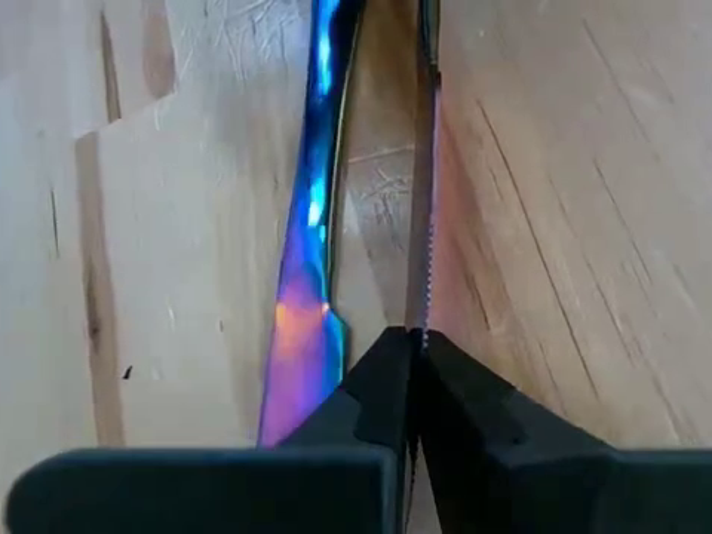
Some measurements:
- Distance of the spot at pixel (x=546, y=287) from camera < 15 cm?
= yep
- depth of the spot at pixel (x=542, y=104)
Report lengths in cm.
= 9.1
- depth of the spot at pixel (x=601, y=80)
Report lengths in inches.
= 3.5
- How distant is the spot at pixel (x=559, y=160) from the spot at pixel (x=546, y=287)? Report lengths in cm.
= 2.4
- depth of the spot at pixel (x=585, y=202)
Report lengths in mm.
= 86
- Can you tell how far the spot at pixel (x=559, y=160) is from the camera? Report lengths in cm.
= 8.8
